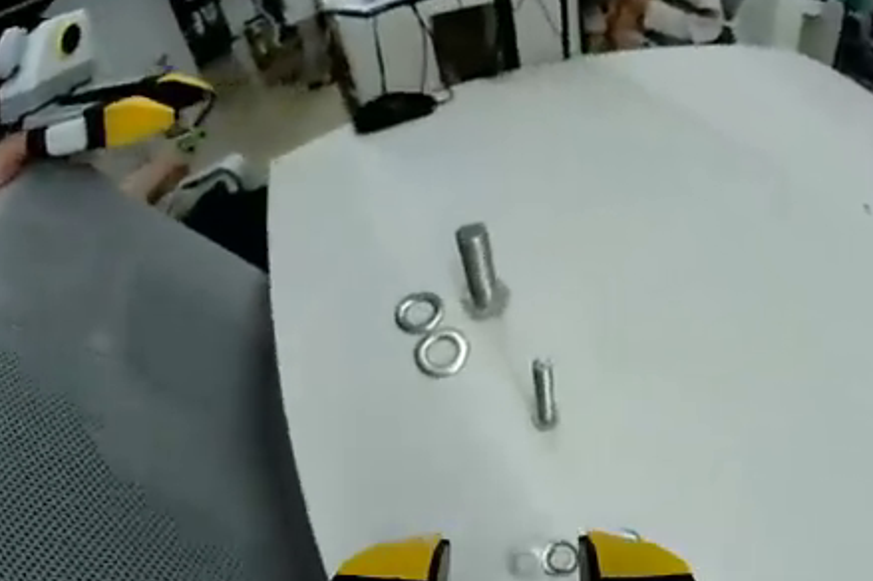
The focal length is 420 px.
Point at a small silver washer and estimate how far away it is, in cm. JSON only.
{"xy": [454, 337], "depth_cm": 28.1}
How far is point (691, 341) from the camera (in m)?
0.259
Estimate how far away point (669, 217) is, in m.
0.325
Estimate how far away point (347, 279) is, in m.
0.330
